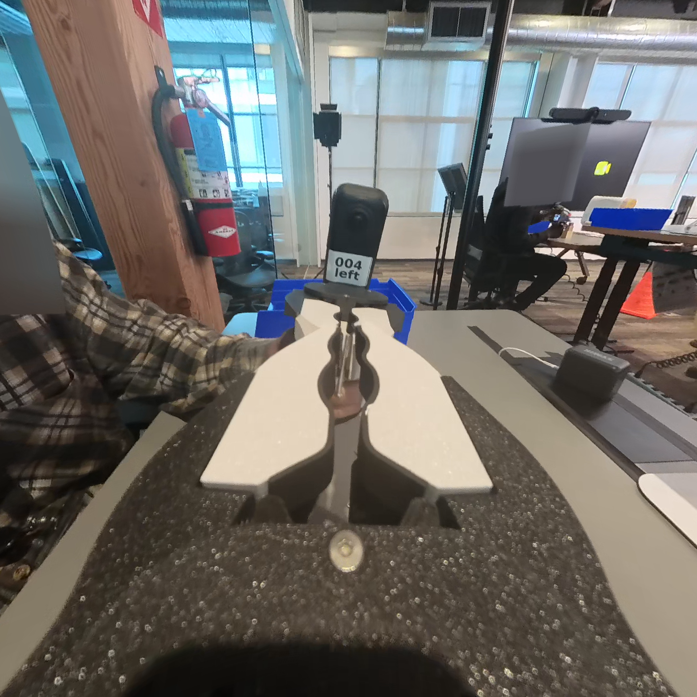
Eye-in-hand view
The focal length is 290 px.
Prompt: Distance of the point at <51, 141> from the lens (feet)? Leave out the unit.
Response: 11.4

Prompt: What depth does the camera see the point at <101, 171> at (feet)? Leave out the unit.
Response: 2.1

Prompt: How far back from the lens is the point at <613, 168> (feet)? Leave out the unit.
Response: 11.9

